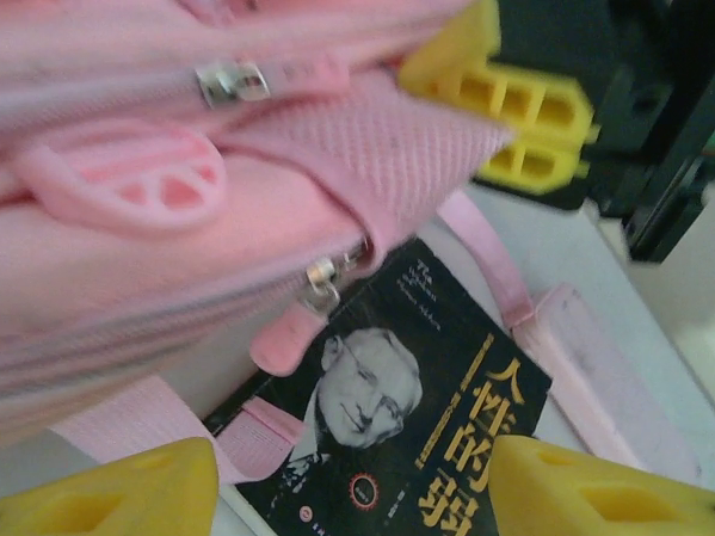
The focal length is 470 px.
**Question:** Would the face book at [381, 443] take up more of the picture if it were relocated to the pink strap at [488, 256]'s position?
**Answer:** no

**Question:** Sweeping upward from the bottom border of the picture, would the face book at [381, 443] be reached before the pink strap at [488, 256]?
**Answer:** yes

**Question:** Should a hand pushing the pink strap at [488, 256] toward the gripper rest on its right side, camera's view?
**Answer:** yes

